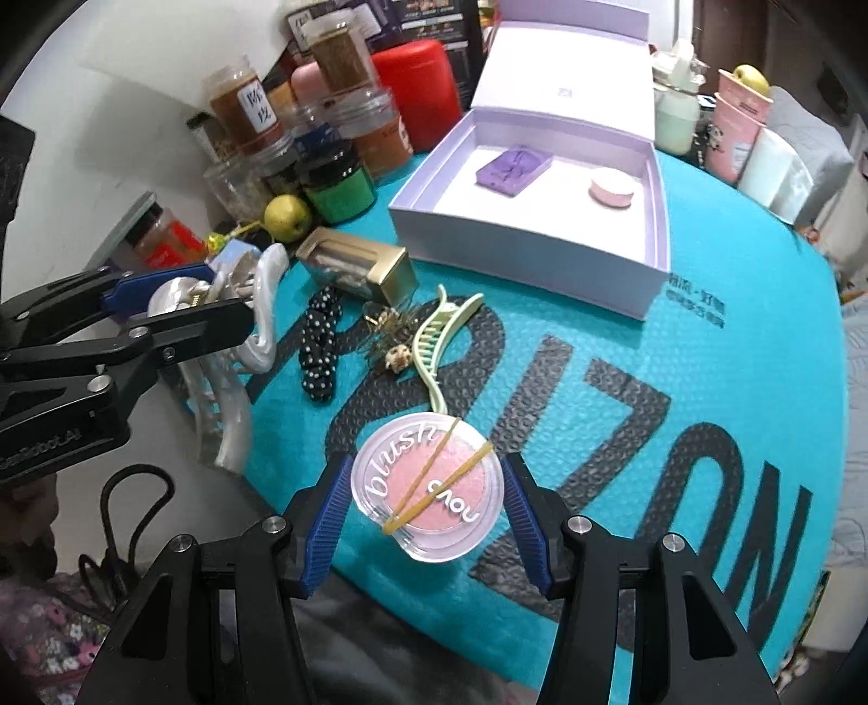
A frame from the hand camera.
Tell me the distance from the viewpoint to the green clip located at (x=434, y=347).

around 9.1 inches

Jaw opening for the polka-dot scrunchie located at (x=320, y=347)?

around 1.1 inches

